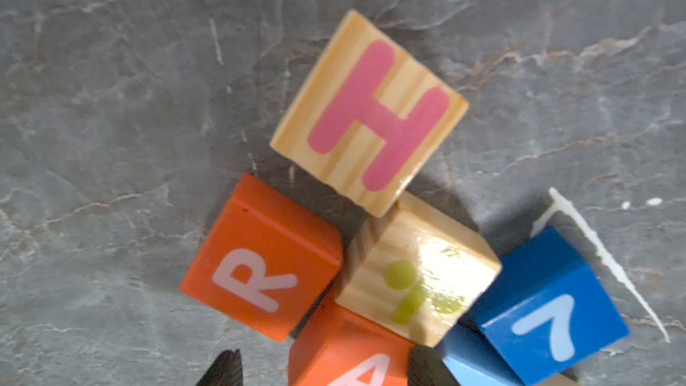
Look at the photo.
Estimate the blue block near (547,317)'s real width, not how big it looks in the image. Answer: That'd be about 0.029 m.
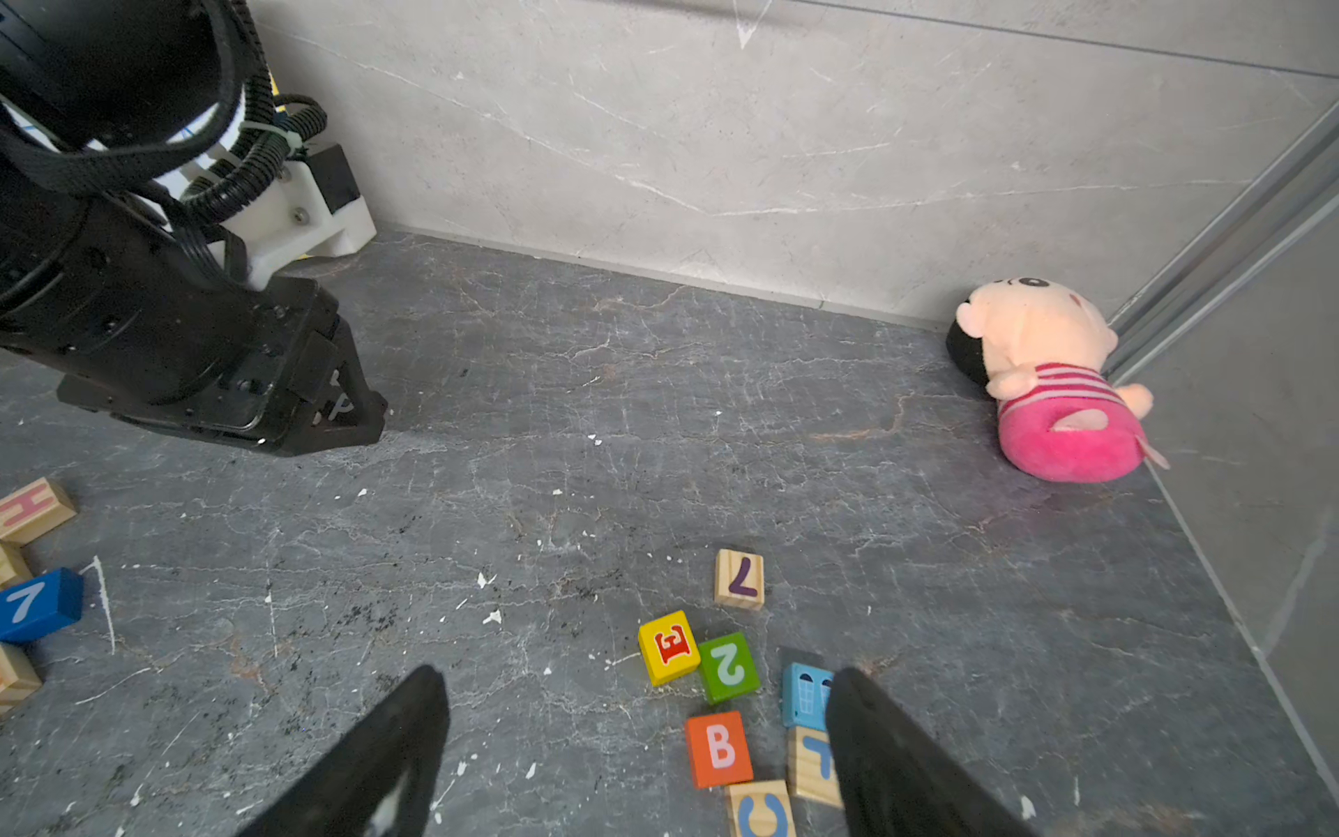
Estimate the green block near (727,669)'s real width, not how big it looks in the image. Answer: That'd be about 0.032 m.
